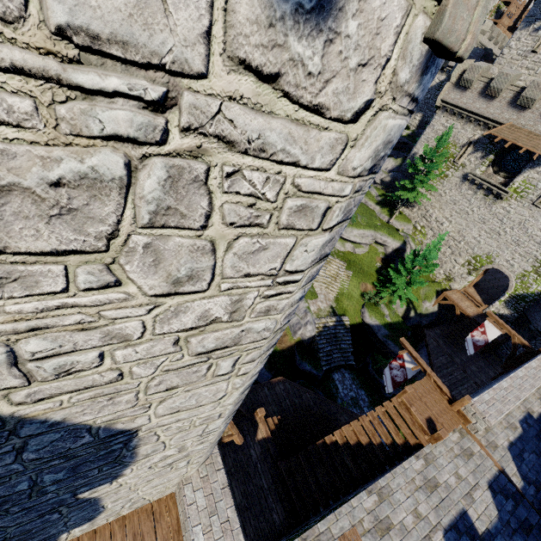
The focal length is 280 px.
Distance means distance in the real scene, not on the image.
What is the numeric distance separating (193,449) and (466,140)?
117 ft

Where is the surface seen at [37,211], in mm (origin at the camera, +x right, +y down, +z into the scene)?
(-1042, -266, 1223)

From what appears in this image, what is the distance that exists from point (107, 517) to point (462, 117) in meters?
38.3

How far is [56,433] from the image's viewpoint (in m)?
2.58

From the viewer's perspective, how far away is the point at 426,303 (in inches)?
1131

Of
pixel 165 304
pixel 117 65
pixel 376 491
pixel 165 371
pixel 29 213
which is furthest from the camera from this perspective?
pixel 376 491

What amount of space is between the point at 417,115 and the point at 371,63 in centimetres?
5518

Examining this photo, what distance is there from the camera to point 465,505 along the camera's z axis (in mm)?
8930

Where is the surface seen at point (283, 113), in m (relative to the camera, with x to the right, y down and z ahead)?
(0.06, -0.80, 1.39)

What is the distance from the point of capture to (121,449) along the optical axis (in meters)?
3.53

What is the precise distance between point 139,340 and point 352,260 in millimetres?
28730

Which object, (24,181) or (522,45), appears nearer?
(24,181)

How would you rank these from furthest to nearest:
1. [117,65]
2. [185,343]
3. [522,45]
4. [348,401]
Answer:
1. [522,45]
2. [348,401]
3. [185,343]
4. [117,65]

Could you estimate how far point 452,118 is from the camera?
2894cm

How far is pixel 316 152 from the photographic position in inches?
64.8

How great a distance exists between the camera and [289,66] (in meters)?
1.26

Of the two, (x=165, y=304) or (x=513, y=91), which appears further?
(x=513, y=91)

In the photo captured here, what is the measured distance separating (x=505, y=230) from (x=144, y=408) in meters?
33.2

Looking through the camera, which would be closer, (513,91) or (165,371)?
(165,371)

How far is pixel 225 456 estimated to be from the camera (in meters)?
10.2

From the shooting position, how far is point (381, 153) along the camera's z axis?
2018 millimetres

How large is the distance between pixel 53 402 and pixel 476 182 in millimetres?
34865

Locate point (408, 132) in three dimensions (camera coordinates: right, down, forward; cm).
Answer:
(2224, -2214, 4426)
